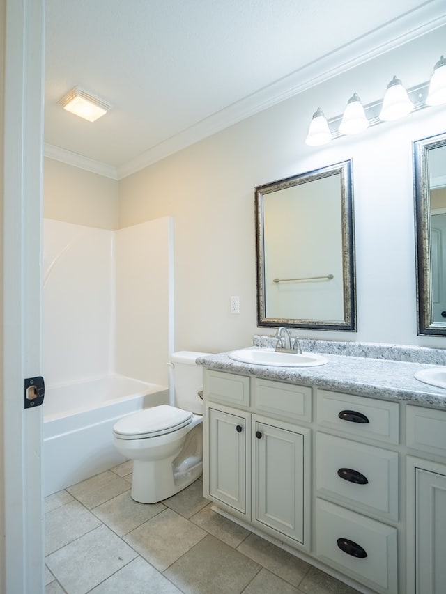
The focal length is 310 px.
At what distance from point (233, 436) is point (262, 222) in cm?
129

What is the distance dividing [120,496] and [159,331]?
121 cm

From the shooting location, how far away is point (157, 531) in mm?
1542

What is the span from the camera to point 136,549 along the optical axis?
1.43 m

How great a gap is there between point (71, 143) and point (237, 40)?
1.68 meters

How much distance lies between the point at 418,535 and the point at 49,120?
310 cm

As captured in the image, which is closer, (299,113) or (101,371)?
(299,113)

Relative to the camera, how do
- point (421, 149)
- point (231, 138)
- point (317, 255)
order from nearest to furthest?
point (421, 149)
point (317, 255)
point (231, 138)

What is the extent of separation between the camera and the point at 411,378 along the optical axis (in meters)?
1.16

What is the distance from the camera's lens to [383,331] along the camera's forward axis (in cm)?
155

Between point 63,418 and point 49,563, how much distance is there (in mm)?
785

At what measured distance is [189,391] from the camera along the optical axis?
2.20 meters

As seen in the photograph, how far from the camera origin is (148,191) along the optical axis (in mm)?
2881

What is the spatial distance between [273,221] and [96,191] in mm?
1985

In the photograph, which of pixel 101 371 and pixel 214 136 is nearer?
pixel 214 136

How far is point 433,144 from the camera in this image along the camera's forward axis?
1.41 metres

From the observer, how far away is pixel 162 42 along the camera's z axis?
1620 millimetres

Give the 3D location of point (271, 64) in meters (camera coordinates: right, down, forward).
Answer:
(0.28, -1.33, 1.77)

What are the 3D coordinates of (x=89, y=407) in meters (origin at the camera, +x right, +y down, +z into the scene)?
(-0.94, 0.78, 2.18)

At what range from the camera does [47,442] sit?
1.90 meters

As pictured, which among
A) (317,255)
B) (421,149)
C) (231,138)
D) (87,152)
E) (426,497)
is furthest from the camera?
(87,152)

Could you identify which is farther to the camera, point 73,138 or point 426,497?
point 73,138

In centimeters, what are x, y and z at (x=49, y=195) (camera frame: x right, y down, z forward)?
(-152, -90, 273)
